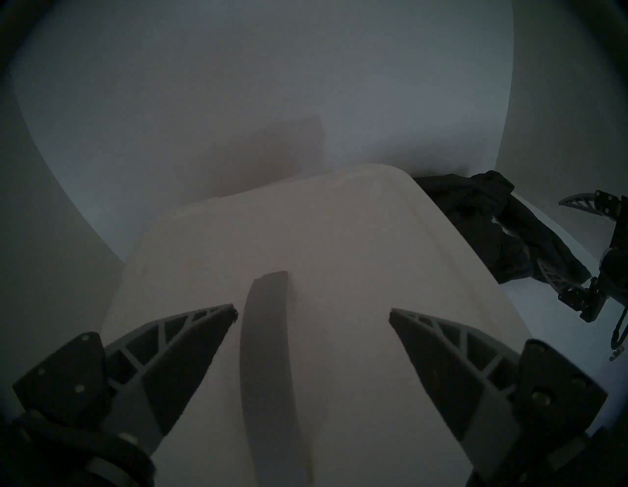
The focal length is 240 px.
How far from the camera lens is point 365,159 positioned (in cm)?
49.0

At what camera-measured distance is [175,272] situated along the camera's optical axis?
20.2 centimetres

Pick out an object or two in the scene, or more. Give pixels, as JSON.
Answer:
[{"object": "grey strip handle", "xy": [266, 340]}]

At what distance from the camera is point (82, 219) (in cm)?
38.4

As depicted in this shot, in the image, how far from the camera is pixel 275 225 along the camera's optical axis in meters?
0.227

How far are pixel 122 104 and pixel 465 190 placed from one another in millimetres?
624

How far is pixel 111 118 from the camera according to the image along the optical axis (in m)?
0.313

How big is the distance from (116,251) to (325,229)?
49.7 centimetres

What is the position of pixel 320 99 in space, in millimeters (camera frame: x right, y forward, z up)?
(15, 391, 245)

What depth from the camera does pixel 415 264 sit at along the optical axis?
0.175 metres

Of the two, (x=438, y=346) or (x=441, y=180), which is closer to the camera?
(x=438, y=346)

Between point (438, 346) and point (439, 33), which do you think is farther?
point (439, 33)

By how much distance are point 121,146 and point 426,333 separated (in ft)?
1.587

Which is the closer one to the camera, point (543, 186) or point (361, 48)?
point (361, 48)

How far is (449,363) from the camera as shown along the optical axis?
0.228 feet

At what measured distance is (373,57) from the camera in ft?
1.198

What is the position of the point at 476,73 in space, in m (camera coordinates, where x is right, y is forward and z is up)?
(0.339, 0.414, 0.351)

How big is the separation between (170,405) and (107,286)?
494 millimetres
